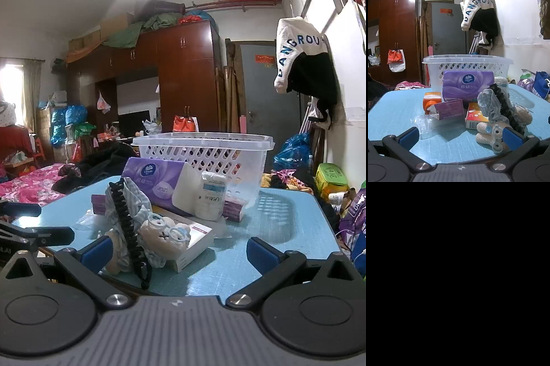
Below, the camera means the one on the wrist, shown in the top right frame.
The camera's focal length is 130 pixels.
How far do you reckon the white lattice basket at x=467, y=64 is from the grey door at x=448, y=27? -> 2651 mm
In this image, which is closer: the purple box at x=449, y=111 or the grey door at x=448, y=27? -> the purple box
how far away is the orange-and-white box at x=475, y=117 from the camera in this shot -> 256 mm
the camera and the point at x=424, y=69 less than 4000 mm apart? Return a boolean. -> true
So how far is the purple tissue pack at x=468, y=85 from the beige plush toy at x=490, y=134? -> 126 mm
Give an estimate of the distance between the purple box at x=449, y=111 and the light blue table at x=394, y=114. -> 169 mm
